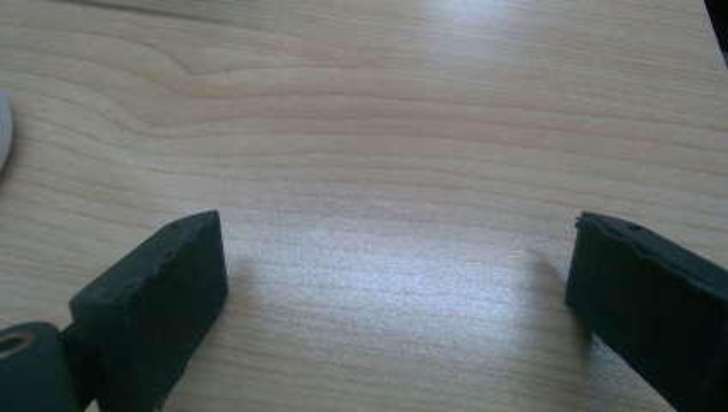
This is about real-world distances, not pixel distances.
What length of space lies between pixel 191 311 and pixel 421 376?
56 mm

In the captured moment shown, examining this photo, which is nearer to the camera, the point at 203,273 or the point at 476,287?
the point at 203,273

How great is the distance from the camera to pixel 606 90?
0.134 metres

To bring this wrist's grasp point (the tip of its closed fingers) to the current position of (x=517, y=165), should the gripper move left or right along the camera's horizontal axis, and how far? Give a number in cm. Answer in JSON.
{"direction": "right", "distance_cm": 4.1}

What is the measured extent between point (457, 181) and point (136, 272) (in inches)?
3.50

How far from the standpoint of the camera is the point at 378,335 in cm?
9.6

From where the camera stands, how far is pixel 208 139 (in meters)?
0.123

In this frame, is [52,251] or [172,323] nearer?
[172,323]

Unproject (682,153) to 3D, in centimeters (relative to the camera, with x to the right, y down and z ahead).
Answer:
(10.5, -1.7, 12.2)

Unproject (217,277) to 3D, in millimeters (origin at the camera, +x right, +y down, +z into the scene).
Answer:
(-31, 15, 80)

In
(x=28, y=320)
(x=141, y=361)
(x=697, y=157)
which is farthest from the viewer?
(x=697, y=157)

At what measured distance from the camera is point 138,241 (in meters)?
0.106

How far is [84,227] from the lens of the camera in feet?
0.355

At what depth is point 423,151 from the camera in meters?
0.121

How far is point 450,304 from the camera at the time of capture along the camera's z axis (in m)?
0.099

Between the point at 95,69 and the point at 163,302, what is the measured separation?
4.72 inches

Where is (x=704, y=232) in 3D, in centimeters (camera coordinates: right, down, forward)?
(10.1, 0.8, 11.0)

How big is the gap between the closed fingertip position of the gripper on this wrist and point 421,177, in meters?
0.019

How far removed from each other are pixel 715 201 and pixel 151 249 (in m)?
0.154

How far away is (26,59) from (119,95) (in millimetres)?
43

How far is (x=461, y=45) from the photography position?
0.470ft

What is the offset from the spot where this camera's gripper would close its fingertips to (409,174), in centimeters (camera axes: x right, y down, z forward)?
(0.6, -1.6, 0.5)

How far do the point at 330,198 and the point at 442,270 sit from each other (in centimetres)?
3.9

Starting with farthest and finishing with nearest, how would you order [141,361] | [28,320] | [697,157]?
[697,157], [28,320], [141,361]

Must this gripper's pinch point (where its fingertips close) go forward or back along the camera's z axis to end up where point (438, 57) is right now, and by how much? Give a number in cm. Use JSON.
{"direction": "forward", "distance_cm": 2.8}

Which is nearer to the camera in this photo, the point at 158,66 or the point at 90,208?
the point at 90,208

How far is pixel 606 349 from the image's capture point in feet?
0.310
